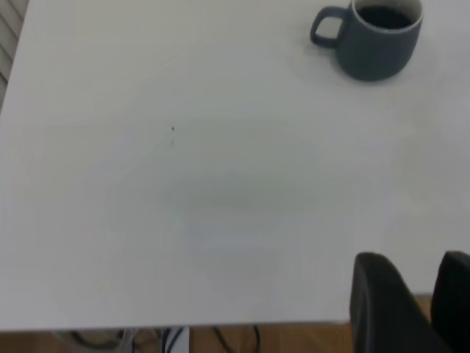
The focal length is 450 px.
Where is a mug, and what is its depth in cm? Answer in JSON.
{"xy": [371, 40], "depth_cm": 51.4}
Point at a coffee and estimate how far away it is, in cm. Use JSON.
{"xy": [385, 17], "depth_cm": 56.8}
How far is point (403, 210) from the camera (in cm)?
50.8
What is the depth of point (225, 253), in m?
0.491
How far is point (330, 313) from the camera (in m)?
0.461
